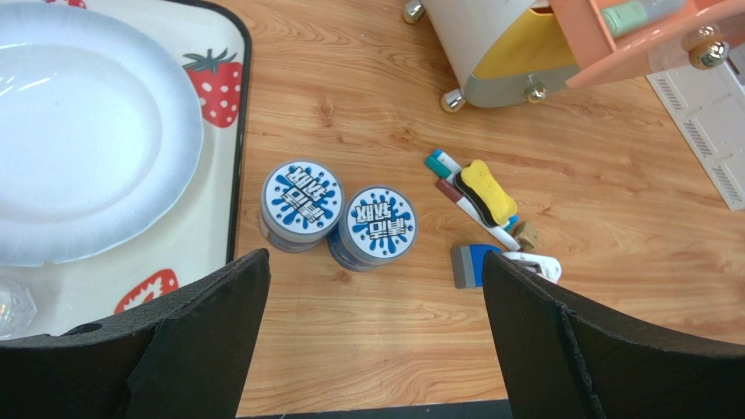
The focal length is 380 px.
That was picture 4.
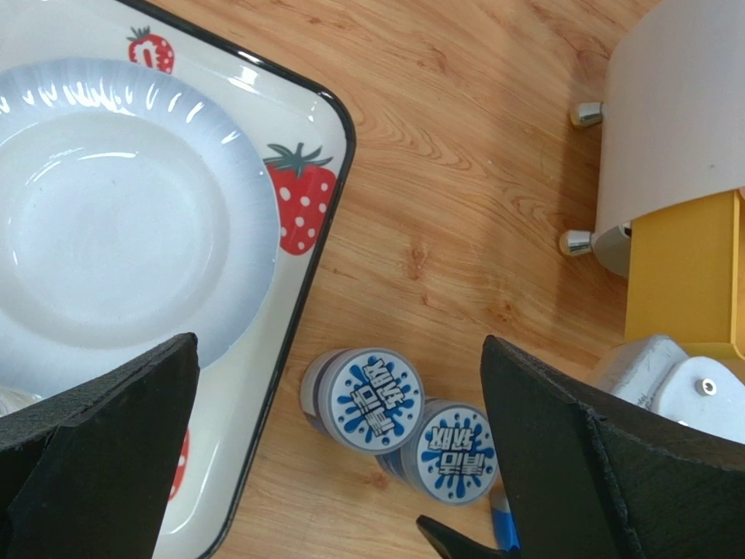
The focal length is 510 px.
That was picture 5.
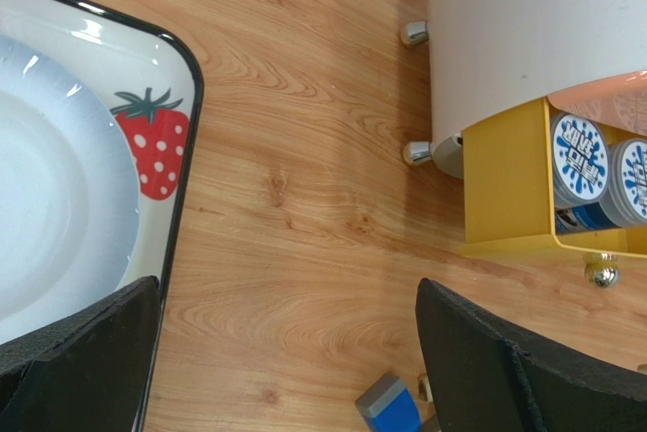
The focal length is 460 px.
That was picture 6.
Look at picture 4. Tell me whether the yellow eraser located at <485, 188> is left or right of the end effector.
right
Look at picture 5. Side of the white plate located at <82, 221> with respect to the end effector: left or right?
left
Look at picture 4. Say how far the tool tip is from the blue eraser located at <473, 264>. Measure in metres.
around 0.251 metres
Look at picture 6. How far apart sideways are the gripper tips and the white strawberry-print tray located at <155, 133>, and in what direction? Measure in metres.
0.102 metres left
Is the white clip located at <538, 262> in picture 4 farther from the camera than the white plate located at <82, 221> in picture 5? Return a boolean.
true
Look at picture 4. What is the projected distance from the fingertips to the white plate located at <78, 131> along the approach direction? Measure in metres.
around 0.164 metres
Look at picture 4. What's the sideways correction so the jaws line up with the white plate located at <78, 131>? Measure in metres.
0.246 metres left
